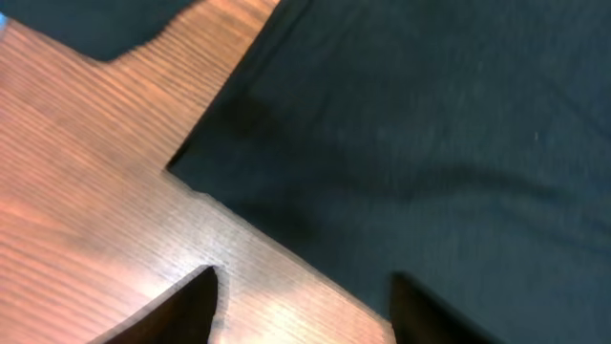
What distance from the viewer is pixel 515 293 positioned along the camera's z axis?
0.587 feet

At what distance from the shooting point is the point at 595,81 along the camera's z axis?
6.12 inches

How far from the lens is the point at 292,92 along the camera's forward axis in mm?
154

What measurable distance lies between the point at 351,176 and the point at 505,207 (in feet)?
0.28

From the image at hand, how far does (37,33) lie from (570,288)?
31.3 cm

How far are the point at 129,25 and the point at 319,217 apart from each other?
0.419ft

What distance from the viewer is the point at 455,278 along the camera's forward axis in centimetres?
17.6

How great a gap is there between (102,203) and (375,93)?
15.3cm

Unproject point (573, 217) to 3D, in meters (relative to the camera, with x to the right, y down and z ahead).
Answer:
(0.148, 0.025, 0.170)

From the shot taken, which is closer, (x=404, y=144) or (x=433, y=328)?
(x=433, y=328)

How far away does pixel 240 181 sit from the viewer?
16.2cm

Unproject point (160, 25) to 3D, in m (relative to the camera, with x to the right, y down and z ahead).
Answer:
(-0.066, -0.067, 0.140)

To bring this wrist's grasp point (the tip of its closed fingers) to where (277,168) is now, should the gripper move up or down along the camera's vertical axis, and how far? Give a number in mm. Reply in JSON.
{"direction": "up", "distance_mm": 36}

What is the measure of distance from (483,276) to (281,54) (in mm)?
165

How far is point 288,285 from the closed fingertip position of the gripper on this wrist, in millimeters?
86

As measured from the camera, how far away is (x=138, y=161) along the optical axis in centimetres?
15.9

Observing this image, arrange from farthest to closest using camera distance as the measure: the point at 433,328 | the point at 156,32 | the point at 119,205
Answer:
the point at 119,205 → the point at 156,32 → the point at 433,328

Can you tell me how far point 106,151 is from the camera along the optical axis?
0.517ft

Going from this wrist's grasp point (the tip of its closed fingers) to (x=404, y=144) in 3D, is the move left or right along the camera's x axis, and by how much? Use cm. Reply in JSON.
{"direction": "right", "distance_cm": 5.1}

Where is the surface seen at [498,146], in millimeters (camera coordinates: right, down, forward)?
(101, -14, 161)

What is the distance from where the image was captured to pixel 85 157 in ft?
0.52

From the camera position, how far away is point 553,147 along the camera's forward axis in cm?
16.2

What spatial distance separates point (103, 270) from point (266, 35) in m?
0.15

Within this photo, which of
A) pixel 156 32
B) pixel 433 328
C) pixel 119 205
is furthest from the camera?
pixel 119 205

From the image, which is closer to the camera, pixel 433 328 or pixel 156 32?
pixel 433 328

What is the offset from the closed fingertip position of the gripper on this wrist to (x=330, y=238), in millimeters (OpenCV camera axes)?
(14, 2, 75)

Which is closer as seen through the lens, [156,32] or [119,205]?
[156,32]
